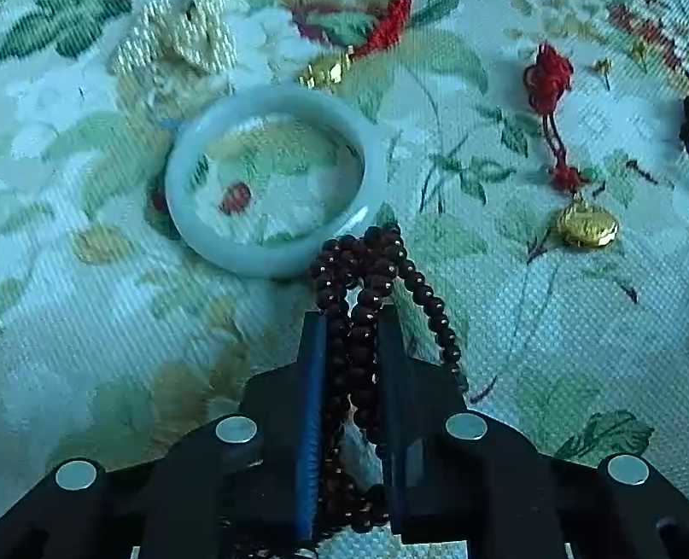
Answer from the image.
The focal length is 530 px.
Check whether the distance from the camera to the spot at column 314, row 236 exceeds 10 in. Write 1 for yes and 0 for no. 0
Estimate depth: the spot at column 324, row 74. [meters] The spot at column 324, row 74 sits 0.178 m from the camera.
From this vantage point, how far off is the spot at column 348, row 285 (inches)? The range from the camera to the spot at column 348, row 285 is 5.3 in.
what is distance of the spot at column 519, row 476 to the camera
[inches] The range from the camera to the spot at column 519, row 476 is 2.8 in.
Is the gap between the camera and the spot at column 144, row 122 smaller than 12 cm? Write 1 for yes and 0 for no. 0
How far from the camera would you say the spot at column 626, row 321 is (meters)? The distance between the lens and the spot at column 626, row 321 is 0.144 m.
